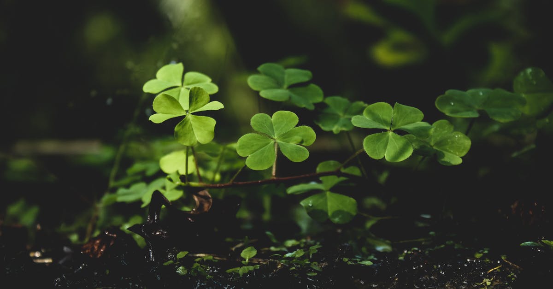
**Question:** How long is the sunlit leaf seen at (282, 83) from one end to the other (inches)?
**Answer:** Around 1.1in

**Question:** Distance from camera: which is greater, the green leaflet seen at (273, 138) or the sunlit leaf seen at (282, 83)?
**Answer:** The sunlit leaf

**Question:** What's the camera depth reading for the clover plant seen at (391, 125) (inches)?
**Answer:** Around 5.4in

